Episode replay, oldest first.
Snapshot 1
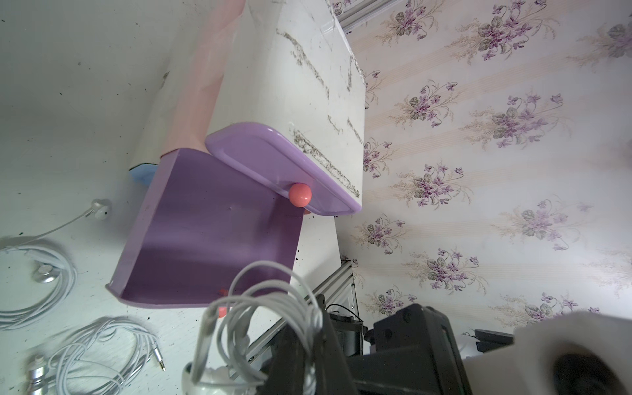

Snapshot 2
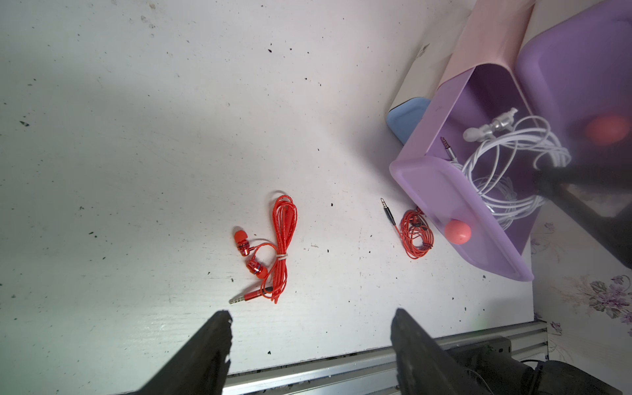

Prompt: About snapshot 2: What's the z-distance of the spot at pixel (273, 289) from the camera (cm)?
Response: 22.0

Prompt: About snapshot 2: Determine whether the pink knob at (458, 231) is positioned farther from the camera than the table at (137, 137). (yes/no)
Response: yes

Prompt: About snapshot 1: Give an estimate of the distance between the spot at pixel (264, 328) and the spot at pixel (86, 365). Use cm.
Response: 25.1

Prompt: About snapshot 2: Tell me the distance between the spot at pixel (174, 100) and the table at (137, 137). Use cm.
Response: 4.5

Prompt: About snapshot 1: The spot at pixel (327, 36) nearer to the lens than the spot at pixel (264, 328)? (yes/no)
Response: yes

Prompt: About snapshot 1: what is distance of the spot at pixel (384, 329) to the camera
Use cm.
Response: 15.6

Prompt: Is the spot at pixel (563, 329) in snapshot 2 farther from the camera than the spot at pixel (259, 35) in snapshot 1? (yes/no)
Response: yes

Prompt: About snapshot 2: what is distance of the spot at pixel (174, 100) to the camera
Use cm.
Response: 20.4

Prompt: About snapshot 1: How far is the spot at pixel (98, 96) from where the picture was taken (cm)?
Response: 25.2

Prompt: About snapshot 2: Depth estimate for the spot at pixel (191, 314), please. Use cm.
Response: 19.8

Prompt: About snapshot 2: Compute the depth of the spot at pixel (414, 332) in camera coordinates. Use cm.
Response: 7.8

